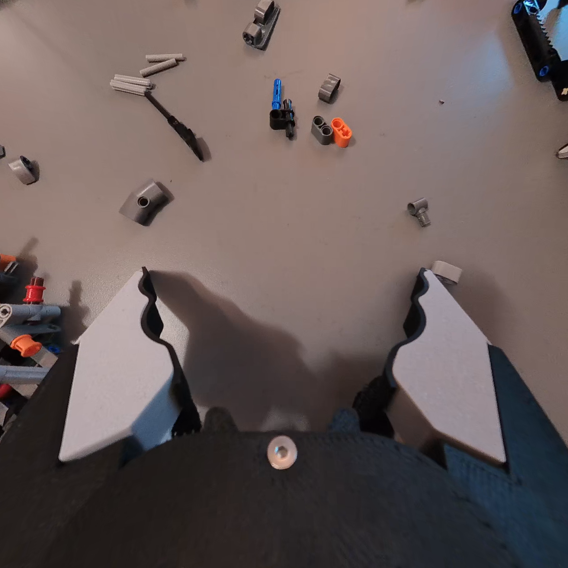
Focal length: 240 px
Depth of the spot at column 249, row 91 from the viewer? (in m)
Approx. 0.157 meters.
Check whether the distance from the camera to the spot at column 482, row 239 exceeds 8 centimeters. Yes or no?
Yes.
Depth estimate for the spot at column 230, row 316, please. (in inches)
Approx. 5.4 inches.
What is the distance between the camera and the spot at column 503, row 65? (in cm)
Approx. 15.7 centimeters.
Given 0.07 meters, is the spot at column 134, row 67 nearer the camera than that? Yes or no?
No.
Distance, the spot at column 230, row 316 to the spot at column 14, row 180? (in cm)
Approx. 15.9 centimeters.
